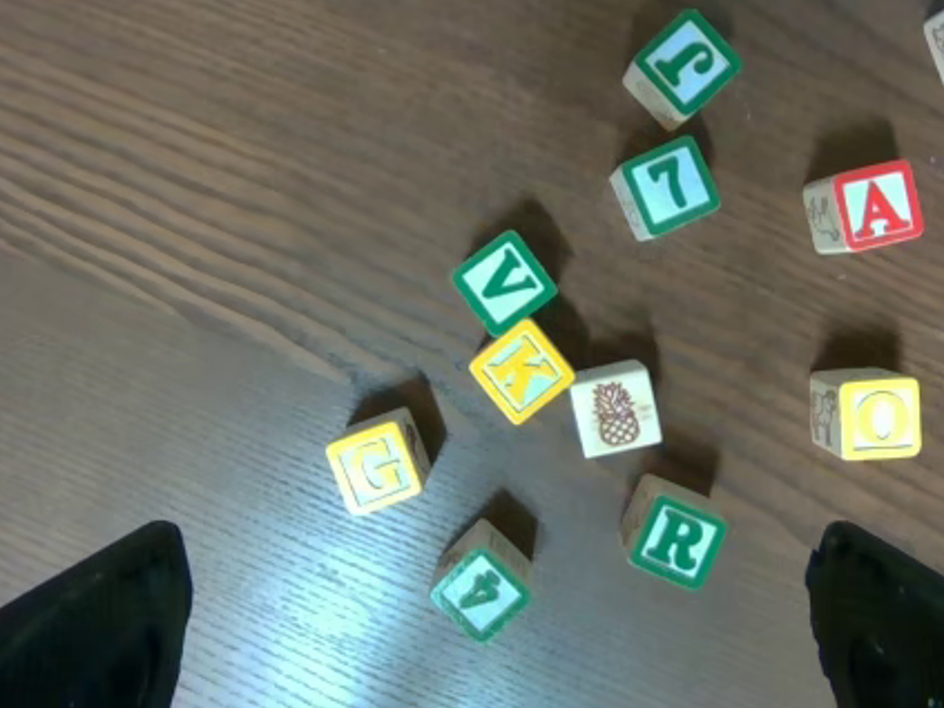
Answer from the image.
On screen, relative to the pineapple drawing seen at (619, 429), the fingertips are lower.
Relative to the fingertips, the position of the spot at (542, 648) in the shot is lower.
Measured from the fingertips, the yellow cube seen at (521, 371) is 18.1 cm away.
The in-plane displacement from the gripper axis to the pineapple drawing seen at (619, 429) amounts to 4.8 cm to the right and 9.0 cm down.
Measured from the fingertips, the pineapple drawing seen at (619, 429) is 18.7 cm away.
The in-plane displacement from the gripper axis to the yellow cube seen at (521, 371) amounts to 1.1 cm to the right and 7.1 cm down.
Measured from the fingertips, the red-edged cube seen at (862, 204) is 23.4 cm away.
